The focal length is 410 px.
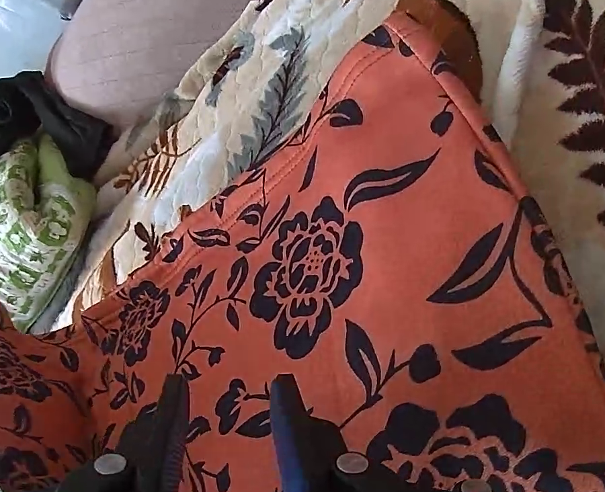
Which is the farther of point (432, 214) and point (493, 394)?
point (432, 214)

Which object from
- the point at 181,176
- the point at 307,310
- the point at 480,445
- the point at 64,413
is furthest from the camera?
the point at 181,176

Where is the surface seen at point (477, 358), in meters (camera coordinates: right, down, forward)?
(0.053, 0.031, 0.111)

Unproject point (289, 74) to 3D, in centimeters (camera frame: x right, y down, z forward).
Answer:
(-0.6, -13.5, 30.9)

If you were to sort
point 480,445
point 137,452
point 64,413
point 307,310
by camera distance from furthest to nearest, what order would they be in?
point 64,413 > point 307,310 > point 480,445 > point 137,452

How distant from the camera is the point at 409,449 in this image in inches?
4.42

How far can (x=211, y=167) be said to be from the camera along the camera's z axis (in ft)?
1.12

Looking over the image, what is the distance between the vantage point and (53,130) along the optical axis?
50.0cm

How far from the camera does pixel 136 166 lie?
19.63 inches

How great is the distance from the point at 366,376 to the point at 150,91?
456 millimetres

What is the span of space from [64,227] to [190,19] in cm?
30.1

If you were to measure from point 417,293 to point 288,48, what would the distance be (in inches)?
11.17

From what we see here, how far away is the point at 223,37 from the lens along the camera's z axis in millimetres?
428

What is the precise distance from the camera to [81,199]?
495mm

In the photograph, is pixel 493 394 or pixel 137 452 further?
pixel 493 394

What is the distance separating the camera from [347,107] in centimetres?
20.3

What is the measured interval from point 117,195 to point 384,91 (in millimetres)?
439

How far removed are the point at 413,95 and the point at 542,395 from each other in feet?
0.43

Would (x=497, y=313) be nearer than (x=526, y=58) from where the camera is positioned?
Yes

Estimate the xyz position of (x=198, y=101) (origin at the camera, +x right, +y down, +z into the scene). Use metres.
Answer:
(-0.115, -0.169, 0.449)

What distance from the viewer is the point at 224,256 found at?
9.48 inches

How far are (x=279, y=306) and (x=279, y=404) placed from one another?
9.2 centimetres

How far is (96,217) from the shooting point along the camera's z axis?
1.765 feet
